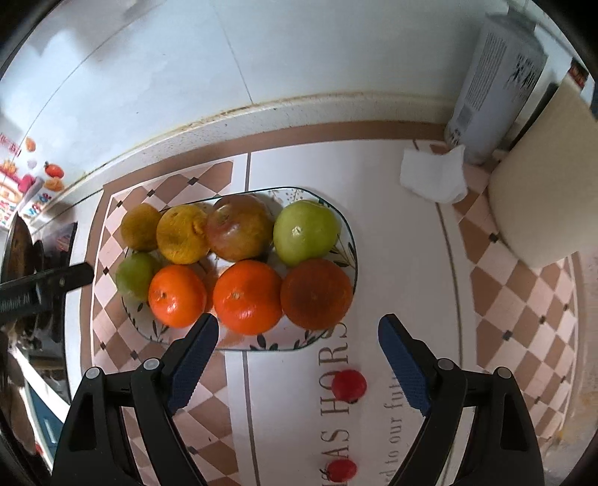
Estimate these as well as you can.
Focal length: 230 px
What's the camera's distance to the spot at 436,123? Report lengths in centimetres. 26.5 cm.
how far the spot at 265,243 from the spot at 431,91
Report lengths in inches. 12.0 in.
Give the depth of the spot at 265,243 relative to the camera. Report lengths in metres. 0.201 m.
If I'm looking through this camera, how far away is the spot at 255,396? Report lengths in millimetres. 203 mm.
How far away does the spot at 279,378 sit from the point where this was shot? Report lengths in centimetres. 20.5 cm.
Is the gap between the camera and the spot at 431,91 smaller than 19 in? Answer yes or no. Yes.
